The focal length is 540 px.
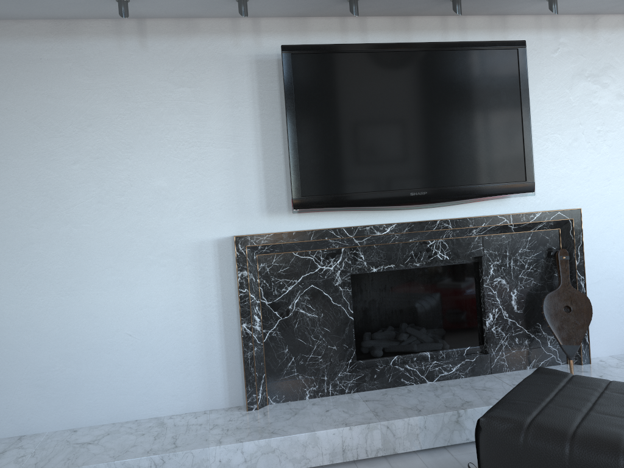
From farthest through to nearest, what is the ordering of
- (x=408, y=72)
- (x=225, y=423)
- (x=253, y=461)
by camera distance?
(x=408, y=72)
(x=225, y=423)
(x=253, y=461)

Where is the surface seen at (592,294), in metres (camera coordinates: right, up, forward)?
(1.42, -0.41, 2.74)

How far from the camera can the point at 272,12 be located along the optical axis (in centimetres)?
238

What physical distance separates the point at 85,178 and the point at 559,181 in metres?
2.24

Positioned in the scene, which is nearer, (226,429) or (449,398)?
(226,429)

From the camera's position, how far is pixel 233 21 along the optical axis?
2.41m

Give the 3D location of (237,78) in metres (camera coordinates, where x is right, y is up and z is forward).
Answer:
(-0.33, 0.60, 2.41)

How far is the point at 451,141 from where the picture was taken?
247cm

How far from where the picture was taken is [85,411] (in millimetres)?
2307

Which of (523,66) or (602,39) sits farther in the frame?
(602,39)

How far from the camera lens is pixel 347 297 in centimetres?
248

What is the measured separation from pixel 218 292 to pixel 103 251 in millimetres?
520

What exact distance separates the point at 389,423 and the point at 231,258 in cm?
96

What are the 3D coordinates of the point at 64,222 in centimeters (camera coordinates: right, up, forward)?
(-105, -4, 229)

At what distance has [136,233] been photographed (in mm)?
2340

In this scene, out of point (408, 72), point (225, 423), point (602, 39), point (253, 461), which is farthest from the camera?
point (602, 39)

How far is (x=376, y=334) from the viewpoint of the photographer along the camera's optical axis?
2548 mm

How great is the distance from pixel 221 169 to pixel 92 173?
54cm

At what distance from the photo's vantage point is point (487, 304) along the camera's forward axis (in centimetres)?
260

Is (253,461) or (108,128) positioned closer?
(253,461)

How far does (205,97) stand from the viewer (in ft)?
7.84

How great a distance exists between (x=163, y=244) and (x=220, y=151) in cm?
48

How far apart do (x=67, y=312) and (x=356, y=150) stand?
1.42 m
